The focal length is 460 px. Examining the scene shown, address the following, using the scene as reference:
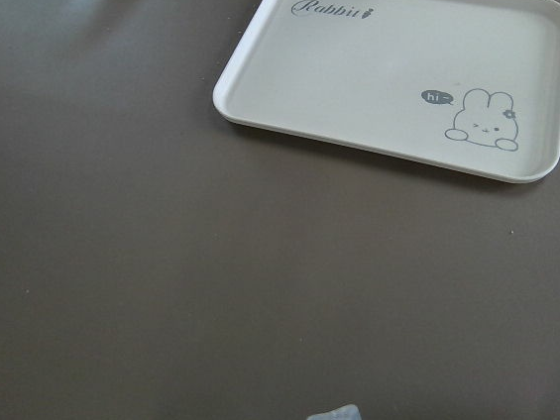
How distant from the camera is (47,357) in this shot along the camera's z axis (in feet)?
1.150

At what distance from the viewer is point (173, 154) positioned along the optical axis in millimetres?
428

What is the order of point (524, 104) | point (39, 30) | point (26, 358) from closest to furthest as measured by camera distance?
1. point (26, 358)
2. point (524, 104)
3. point (39, 30)

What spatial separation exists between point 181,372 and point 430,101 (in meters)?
0.311

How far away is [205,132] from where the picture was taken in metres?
0.436

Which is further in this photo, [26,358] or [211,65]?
[211,65]

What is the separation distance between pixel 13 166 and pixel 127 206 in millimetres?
134

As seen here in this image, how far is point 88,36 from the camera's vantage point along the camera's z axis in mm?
527

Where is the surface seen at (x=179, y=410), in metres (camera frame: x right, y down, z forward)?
(-0.069, 0.138, 0.319)

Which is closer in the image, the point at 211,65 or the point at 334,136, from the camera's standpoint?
the point at 334,136

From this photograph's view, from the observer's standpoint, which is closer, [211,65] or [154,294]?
[154,294]

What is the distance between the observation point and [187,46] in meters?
0.496

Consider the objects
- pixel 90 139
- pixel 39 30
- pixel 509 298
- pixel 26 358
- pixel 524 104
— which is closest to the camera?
pixel 509 298

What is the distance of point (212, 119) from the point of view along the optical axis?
44.2cm

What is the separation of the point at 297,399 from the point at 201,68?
1.097ft

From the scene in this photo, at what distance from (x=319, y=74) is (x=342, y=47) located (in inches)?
1.70

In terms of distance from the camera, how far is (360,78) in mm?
439

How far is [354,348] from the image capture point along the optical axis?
1.056ft

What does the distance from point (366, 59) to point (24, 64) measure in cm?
37.7

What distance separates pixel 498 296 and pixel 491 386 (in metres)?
0.063

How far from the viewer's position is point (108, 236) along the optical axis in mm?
394

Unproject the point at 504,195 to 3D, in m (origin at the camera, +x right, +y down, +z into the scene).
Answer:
(0.179, -0.012, 0.362)

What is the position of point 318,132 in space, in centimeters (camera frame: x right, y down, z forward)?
(3.5, -7.1, 41.5)
